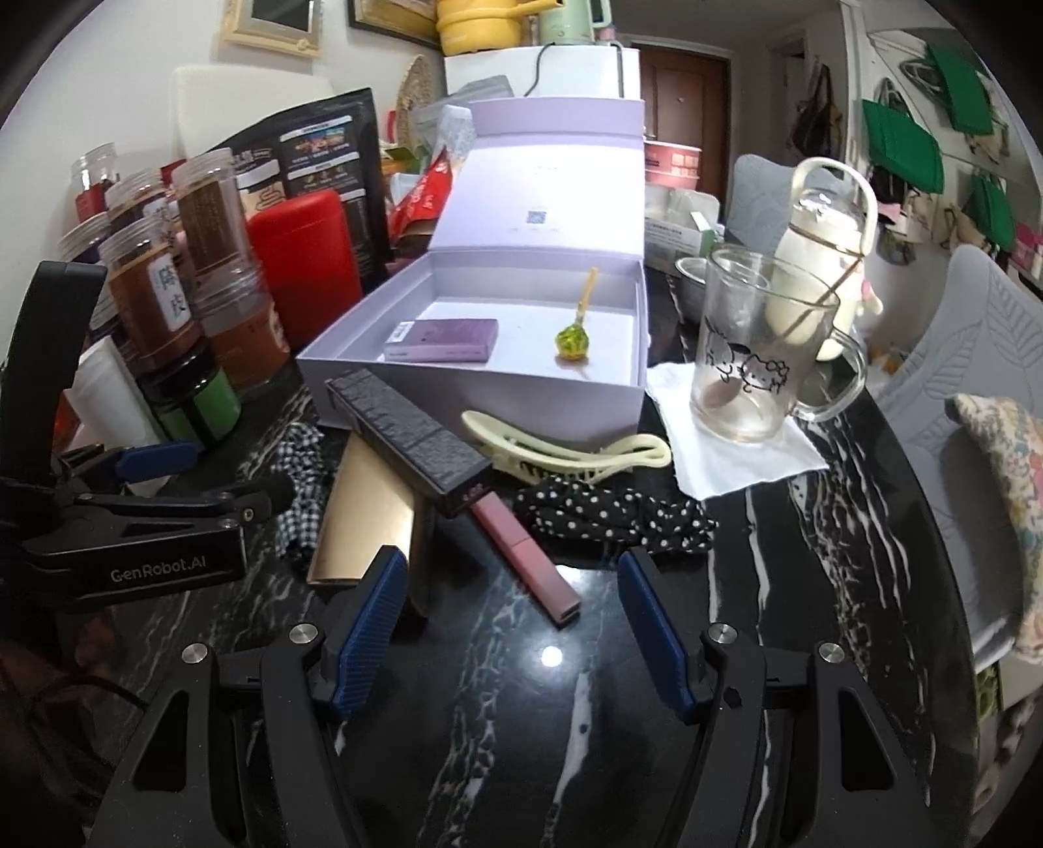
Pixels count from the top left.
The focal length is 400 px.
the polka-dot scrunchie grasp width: 0.024 m.
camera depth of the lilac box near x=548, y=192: 0.373 m.
